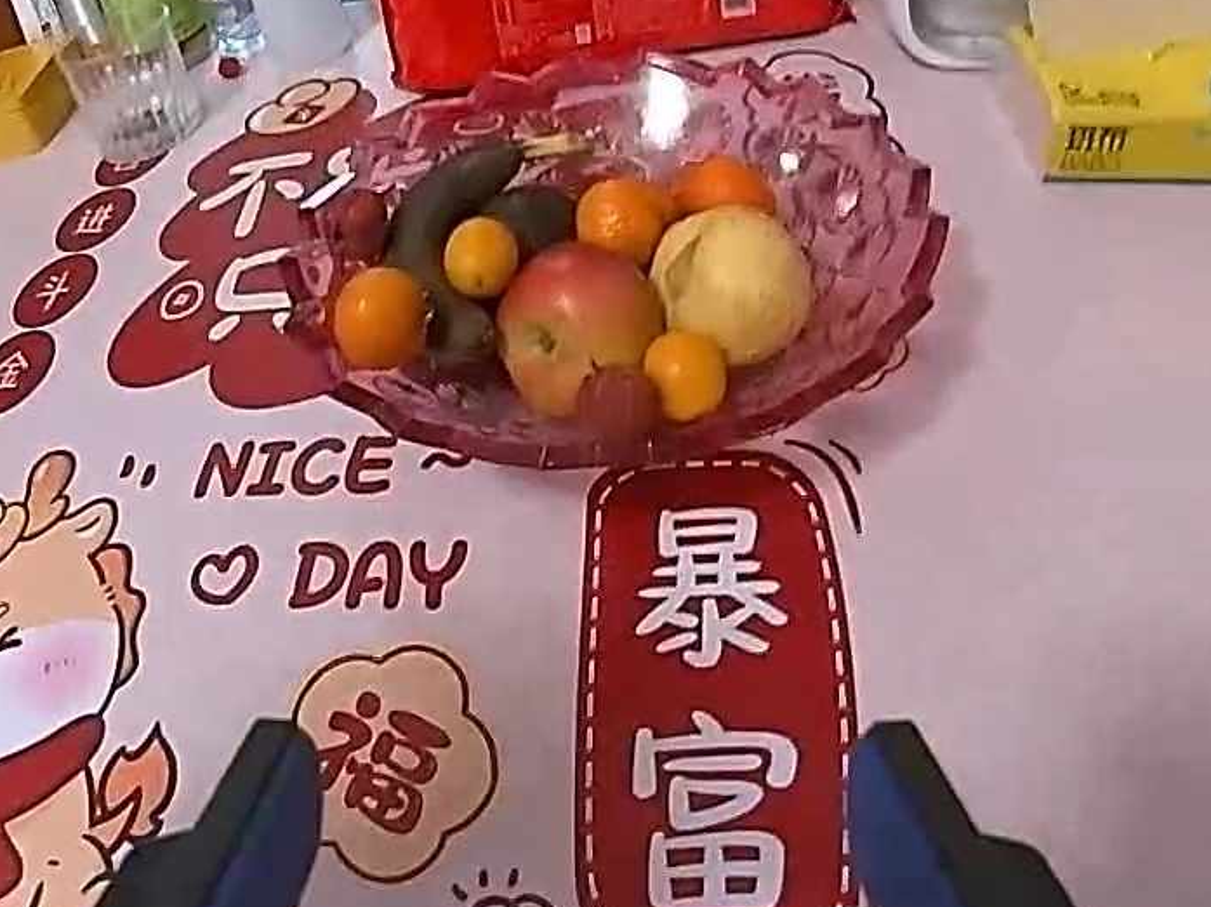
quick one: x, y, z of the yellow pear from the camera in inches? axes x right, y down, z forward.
2.3, -2.7, 15.7

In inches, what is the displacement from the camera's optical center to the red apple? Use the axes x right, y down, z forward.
-0.1, -2.1, 16.0

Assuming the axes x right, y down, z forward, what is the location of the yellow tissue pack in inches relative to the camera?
11.6, -7.4, 18.8

